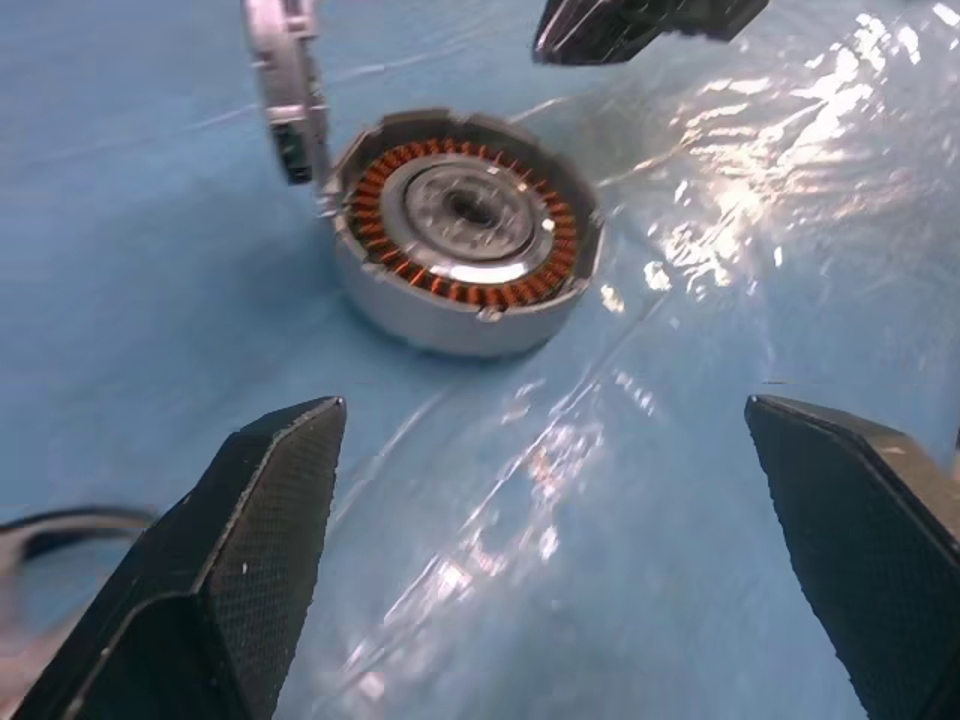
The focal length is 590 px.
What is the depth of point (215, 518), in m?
0.065
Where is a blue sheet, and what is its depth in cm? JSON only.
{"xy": [555, 546], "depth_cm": 17.0}
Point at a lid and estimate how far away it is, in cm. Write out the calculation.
Pixel: (281, 26)
Edges: (263, 96), (320, 89)
Size in the image = √((320 - 263)² + (96 - 89)²) = 57 px
True size ≈ 1.1 cm
Distance = focal length · true size / size in the image = 590 · 1.1 / 57 = 11.4 cm
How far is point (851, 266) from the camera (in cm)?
28.3
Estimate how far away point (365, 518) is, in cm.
16.2
